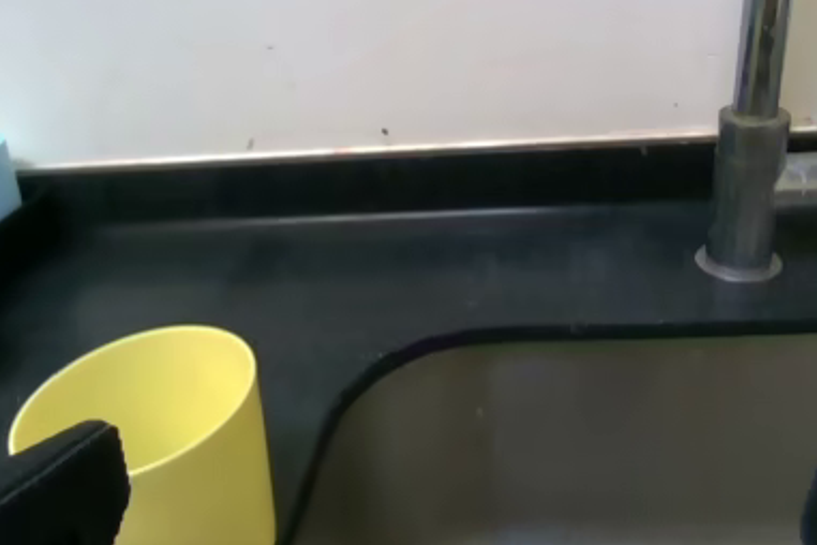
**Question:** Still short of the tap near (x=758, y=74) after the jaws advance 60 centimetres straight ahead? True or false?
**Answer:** False

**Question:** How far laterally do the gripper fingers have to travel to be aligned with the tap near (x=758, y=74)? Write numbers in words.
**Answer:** Right fifteen centimetres

